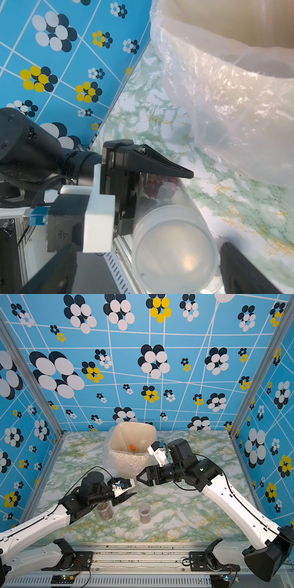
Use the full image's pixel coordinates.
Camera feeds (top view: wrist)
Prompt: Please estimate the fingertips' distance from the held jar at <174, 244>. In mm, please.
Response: Around 19 mm

